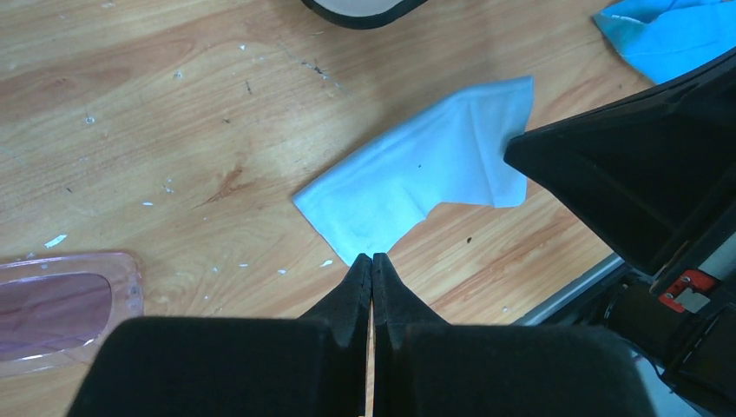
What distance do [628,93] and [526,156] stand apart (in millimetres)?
182

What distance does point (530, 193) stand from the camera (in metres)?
0.27

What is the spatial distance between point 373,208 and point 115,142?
128mm

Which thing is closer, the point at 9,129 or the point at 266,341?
the point at 266,341

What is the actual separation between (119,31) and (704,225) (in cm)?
22.1

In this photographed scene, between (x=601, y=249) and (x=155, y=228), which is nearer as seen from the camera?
(x=155, y=228)

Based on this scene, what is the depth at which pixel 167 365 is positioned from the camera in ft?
0.10

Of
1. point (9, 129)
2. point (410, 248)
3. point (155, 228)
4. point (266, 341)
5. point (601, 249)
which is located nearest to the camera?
point (266, 341)

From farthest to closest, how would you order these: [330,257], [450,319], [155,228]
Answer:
1. [450,319]
2. [330,257]
3. [155,228]

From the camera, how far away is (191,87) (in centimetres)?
16.3

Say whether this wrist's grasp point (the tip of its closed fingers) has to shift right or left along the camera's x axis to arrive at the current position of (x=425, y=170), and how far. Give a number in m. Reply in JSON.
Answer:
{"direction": "right", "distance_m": 0.030}

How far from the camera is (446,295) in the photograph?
0.880 ft

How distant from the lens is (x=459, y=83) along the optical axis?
0.22 meters

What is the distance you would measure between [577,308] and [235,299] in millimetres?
293

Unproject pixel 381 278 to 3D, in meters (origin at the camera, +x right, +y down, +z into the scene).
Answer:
(0.002, 0.020, 0.114)

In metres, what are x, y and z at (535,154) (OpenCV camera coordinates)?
(0.073, -0.026, 0.170)

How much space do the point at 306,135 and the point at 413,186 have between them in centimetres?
6.9

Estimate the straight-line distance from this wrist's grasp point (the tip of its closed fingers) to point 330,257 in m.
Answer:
0.07

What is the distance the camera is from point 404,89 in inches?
8.11

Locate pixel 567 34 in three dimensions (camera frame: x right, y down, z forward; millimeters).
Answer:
(126, -117, 243)

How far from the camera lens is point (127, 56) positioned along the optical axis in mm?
150

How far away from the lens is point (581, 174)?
0.16m

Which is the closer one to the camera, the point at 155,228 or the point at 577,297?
the point at 155,228

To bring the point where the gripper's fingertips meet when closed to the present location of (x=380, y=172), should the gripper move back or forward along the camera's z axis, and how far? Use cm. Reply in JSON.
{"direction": "forward", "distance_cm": 6.0}

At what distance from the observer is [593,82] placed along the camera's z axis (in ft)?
0.88

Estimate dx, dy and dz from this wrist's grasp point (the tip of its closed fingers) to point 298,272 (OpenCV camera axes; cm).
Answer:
(-4.3, 1.5, 6.3)
